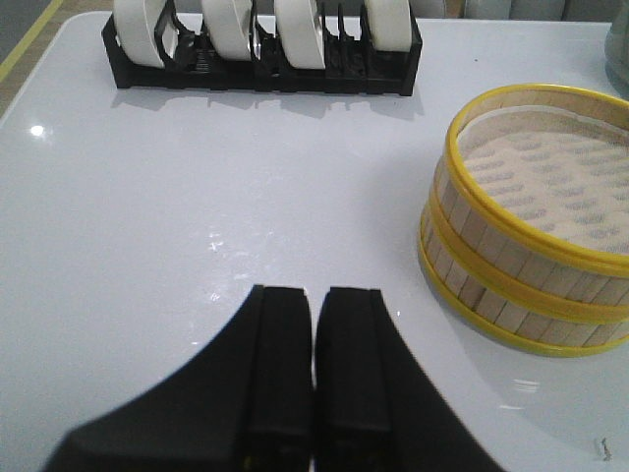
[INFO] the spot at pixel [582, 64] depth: 0.737 m.
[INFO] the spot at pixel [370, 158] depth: 0.575 m.
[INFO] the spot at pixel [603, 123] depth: 0.465 m.
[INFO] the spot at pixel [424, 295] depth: 0.448 m.
